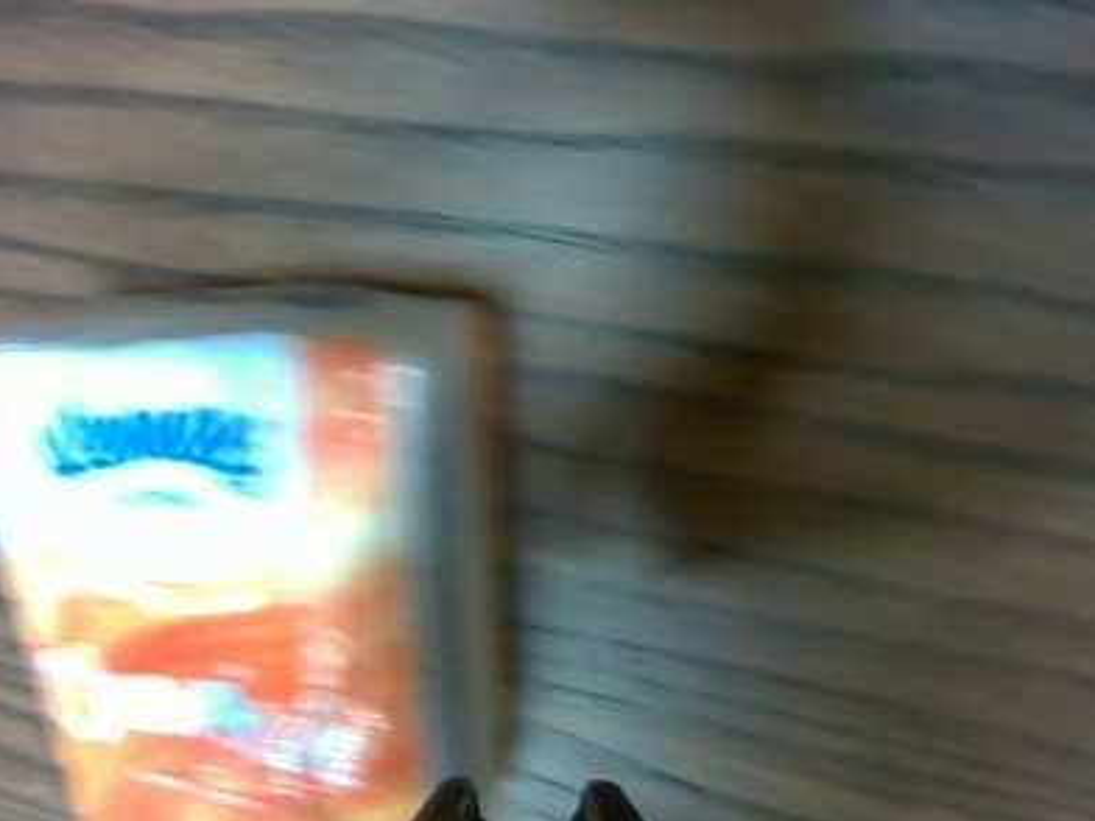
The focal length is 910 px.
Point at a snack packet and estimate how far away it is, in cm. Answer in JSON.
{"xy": [216, 442], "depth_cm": 9.3}
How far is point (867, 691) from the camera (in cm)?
11.6
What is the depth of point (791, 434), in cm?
10.5
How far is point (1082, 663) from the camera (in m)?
0.109
